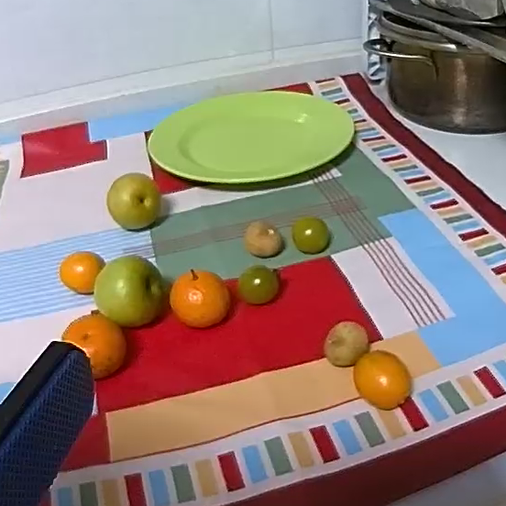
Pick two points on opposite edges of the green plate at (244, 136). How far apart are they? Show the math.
Physical size ≈ 22.0 cm
Edge pixels: (148, 144), (353, 131)
Size in the image = √((353 - 148)² + (144 - 131)²) = 205 px
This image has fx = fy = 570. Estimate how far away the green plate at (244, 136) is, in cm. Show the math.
Depth = focal length · physical size / size in the image = 570 · 22.0 / 205 = 61.2 cm
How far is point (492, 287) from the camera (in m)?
0.40
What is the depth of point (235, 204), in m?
0.51
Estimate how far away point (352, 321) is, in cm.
34.1
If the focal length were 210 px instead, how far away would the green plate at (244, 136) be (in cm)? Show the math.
Depth = focal length · physical size / size in the image = 210 · 22.0 / 205 = 22.5 cm
